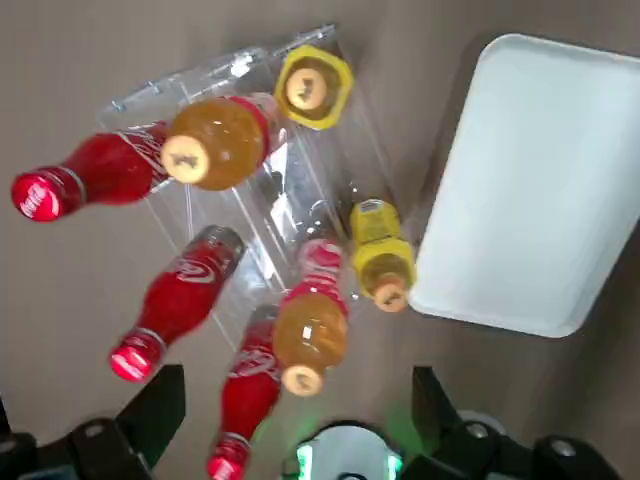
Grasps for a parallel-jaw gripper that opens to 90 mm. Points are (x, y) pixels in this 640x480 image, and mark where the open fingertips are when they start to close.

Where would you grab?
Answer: [[355, 291], [422, 275]]

